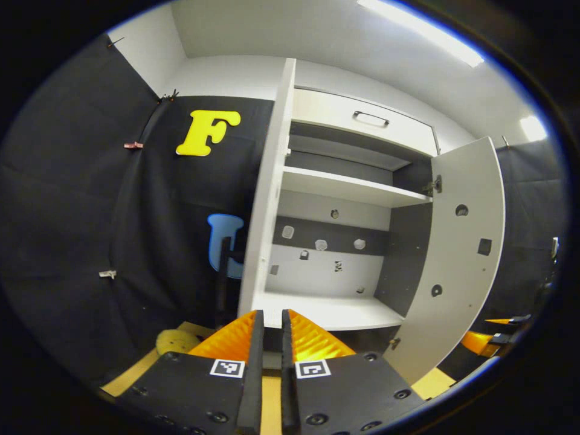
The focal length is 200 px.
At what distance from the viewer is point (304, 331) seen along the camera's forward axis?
92mm

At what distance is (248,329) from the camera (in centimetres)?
9.2

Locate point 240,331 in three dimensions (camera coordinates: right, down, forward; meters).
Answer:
(-0.026, 0.074, 0.090)

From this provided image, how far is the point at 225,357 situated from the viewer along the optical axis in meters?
0.062

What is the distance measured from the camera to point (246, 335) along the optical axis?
0.277 ft

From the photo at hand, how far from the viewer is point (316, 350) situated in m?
0.073

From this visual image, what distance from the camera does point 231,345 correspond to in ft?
0.242

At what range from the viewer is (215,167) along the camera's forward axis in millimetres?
331

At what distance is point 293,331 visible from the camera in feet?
0.305

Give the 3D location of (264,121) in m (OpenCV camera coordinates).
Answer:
(-0.045, -0.209, 0.327)

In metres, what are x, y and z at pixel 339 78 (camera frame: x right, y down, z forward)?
(0.130, -0.378, 0.340)

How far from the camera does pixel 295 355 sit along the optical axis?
0.222ft
